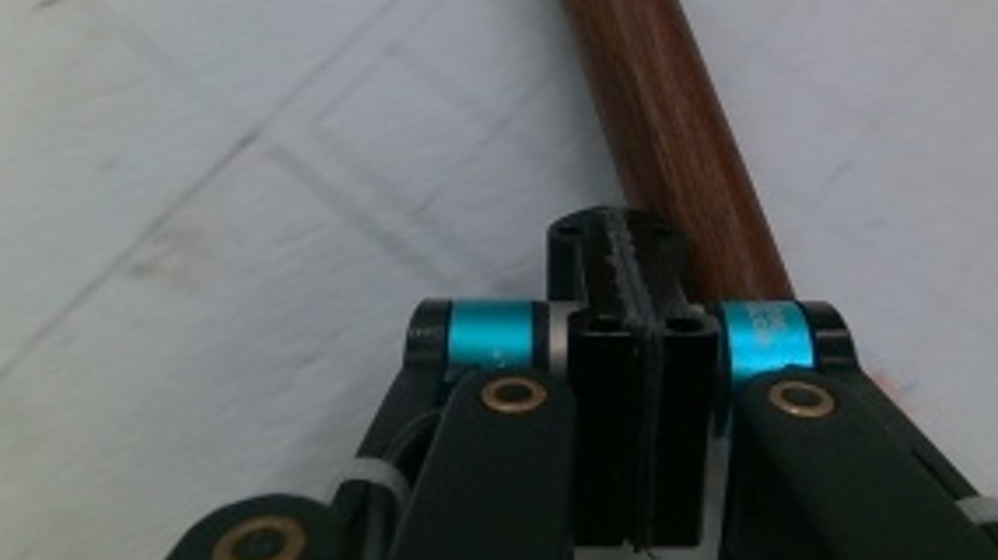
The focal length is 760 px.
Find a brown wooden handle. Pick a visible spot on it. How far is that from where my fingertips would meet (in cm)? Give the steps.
Where the fingertips would meet: pixel (600, 288), depth: about 11.4 cm
Brown wooden handle: pixel (681, 173), depth: about 9.2 cm
Forward = object depth - fingertip depth = 9.2 - 11.4 = -2.2 cm
Right of the fingertips: about 0.8 cm
Down from the fingertips: about -1.5 cm
Straight-line distance = sqrt(forward^2 + right^2 + down^2) = sqrt((-2.2)^2 + 0.8^2 + (-1.5)^2) = 2.8 cm
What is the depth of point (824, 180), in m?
0.12
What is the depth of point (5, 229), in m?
0.12
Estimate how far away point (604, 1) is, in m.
0.10
